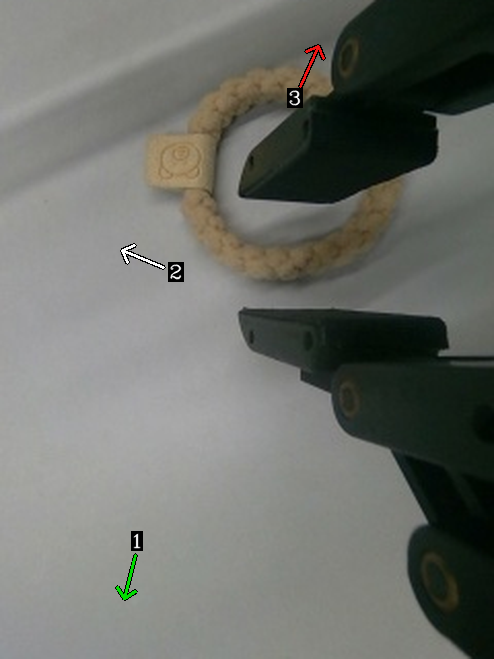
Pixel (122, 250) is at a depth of 119 millimeters.
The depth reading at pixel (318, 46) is 112 millimeters.
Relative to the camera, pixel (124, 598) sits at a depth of 124 millimeters.
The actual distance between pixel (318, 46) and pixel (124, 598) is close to 155 millimeters.
